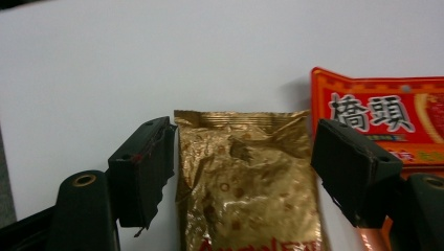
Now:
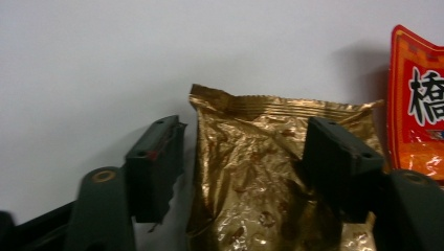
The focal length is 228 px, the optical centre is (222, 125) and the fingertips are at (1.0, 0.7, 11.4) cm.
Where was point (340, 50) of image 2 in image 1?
[287, 84]
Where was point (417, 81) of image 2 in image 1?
[336, 102]
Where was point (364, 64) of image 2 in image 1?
[303, 92]
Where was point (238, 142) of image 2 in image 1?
[209, 143]
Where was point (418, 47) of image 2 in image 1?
[336, 80]
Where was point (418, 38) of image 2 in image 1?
[335, 74]
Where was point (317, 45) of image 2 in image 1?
[270, 82]
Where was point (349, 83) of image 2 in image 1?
[293, 105]
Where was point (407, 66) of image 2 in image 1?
[326, 92]
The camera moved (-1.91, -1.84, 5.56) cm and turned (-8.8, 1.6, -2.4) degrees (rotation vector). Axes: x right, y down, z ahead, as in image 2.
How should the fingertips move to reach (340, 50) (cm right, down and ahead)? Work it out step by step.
In image 1: (287, 84)
Lens distortion: small
With the camera's turn undone = (287, 84) rotated by (8.8, -1.6, 2.4) degrees = (285, 50)
Parallax in x = 285 − 340 = -55 px
Pixels from centre = 285 − 222 = 63 px
Depth = (focal length × move right − pixels from centre × move ahead) / parallax = (228 × (-1.91) − 63 × 5.56) / (-55) = (-435.48 − 350.28) / (-55) = -785.76 / (-55) = 14.3 cm
Right of the camera = (x − centre x) × depth / focal length = (340 − 222) × 14.3 / 228 = 7.4 cm
Down from the camera = (y − centre y) × depth / focal length = (50 − 125) × 14.3 / 228 = -4.7 cm
Offset = (right, down, depth) − fingertips = (7.4, -4.7, 14.3) − (1.0, 0.7, 11.4) = (6.4, -5.4, 2.9) cm
Would the fingertips close on that exact spot? no
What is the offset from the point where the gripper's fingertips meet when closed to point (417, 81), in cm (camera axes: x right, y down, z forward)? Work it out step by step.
In image 1: (336, 102)
Lens distortion: small
With the camera's turn undone = (336, 102) rotated by (8.8, -1.6, 2.4) degrees = (333, 71)
Parallax in x = 333 − 417 = -84 px
Pixels from centre = 333 − 222 = 111 px
Depth = (focal length × move right − pixels from centre × move ahead) / parallax = (228 × (-1.91) − 111 × 5.56) / (-84) = (-435.48 − 617.16) / (-84) = -1052.64 / (-84) = 12.5 cm
Right of the camera = (x − centre x) × depth / focal length = (417 − 222) × 12.5 / 228 = 10.7 cm
Down from the camera = (y − centre y) × depth / focal length = (81 − 125) × 12.5 / 228 = -2.4 cm
Offset = (right, down, depth) − fingertips = (10.7, -2.4, 12.5) − (1.0, 0.7, 11.4) = (9.7, -3.1, 1.1) cm
Would the fingertips close on that exact spot? no
